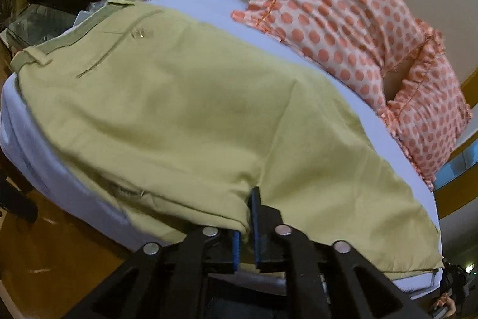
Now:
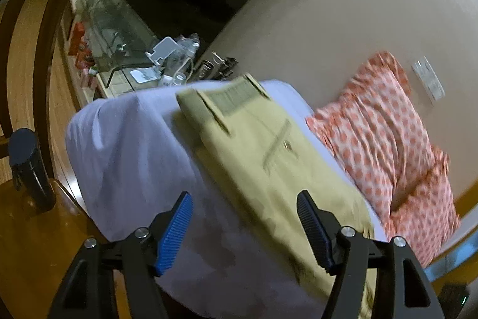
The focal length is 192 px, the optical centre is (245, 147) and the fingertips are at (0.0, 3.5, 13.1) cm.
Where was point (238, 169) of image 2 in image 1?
[31, 95]
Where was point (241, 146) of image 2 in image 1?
[56, 68]
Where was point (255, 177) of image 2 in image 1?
[44, 93]
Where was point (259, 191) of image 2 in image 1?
[43, 105]
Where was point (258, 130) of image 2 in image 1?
[100, 41]
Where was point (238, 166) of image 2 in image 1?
[32, 93]
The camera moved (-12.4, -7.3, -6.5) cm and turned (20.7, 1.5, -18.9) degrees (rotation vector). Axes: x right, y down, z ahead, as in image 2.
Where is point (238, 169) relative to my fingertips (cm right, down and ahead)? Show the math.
Match in image 1: (31, 95)
Lens distortion: too large to triangulate
Estimated depth ~ 13.7 cm
Right of the camera = (x - centre x) * depth / focal length = (238 - 245) * 13.7 / 192 = -0.5 cm
Down from the camera = (y - centre y) * depth / focal length = (169 - 147) * 13.7 / 192 = 1.6 cm
From the fingertips = (right, down, depth) - fingertips = (-0.5, 1.6, 13.7) - (0.0, 3.5, 13.1) = (-0.5, -1.9, 0.6) cm
Between the fingers? maybe
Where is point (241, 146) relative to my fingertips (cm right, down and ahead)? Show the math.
Match in image 1: (56, 68)
Lens distortion: too large to triangulate
Estimated depth ~ 16.2 cm
Right of the camera = (x - centre x) * depth / focal length = (241 - 245) * 16.2 / 192 = -0.3 cm
Down from the camera = (y - centre y) * depth / focal length = (146 - 147) * 16.2 / 192 = -0.1 cm
From the fingertips = (right, down, depth) - fingertips = (-0.3, -0.1, 16.2) - (0.0, 3.5, 13.1) = (-0.3, -3.6, 3.1) cm
Between the fingers? no
